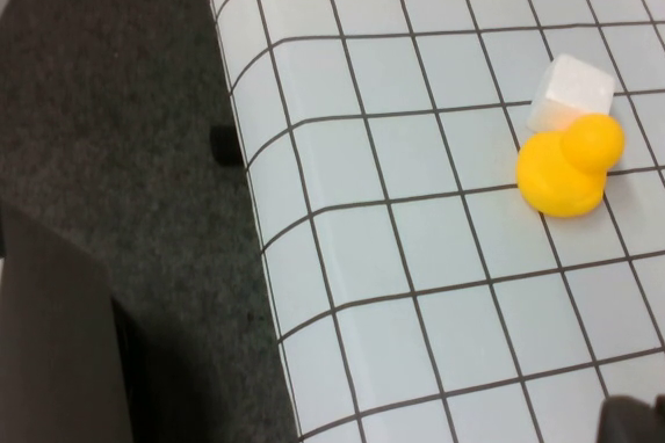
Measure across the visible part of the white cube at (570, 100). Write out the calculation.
Actual size: about 3.5 cm
Opposite edges: (539, 87), (597, 113)
Size in the image = sqrt((597 - 539)^2 + (113 - 87)^2) = 64 px
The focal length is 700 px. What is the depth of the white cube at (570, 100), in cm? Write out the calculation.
Distance from the camera = focal length * actual size / size in the image = 700 * 3.5 / 64 = 38.3 cm
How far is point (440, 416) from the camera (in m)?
0.329
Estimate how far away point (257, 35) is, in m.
0.397
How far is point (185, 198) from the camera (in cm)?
103.4
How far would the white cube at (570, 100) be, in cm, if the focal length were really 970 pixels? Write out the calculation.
Distance from the camera = focal length * actual size / size in the image = 970 * 3.5 / 64 = 53.0 cm
